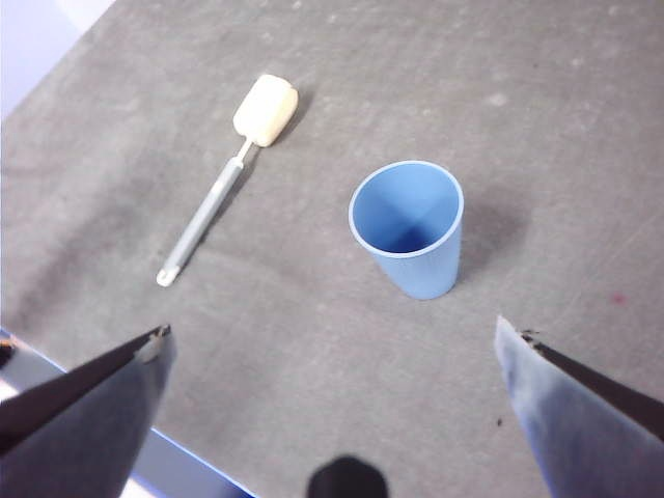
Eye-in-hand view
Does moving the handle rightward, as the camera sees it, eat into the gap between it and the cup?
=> yes
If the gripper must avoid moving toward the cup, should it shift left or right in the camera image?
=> left
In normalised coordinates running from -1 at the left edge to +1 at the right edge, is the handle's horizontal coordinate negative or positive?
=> negative
